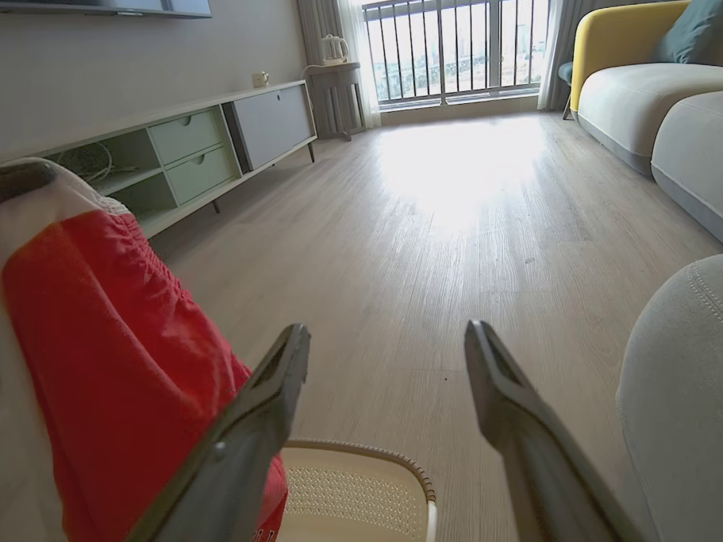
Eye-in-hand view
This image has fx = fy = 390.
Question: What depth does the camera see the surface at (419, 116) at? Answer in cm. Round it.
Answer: That's 357 cm.

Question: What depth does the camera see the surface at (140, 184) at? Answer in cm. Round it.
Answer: That's 151 cm.

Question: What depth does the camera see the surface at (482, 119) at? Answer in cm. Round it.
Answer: That's 323 cm.

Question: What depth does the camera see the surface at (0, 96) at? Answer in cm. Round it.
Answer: That's 132 cm.

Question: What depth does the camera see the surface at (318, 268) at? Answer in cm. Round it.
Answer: That's 132 cm.

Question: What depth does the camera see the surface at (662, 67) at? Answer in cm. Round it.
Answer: That's 175 cm.

